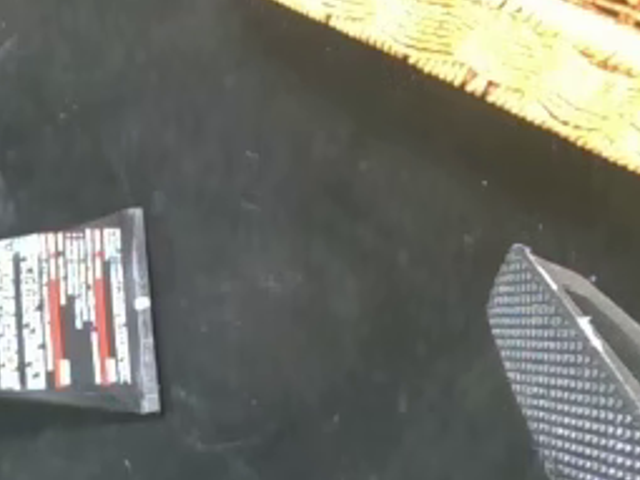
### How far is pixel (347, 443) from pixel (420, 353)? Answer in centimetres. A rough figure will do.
4

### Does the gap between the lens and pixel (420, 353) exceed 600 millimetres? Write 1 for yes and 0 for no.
0

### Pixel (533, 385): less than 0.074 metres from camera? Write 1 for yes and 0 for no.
0

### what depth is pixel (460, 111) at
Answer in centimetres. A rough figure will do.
31

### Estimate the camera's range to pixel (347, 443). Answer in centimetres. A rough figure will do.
28

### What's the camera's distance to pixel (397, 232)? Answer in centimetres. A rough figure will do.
30

